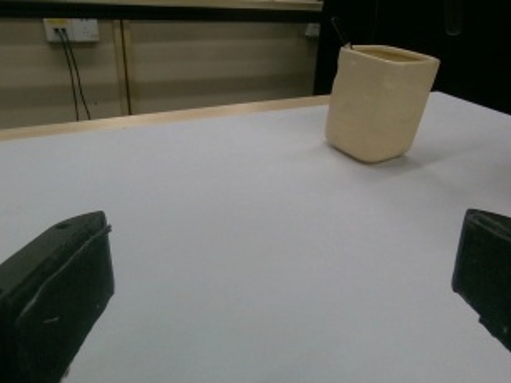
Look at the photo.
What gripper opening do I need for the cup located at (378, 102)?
3.9 inches
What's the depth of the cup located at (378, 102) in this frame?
14.0 inches
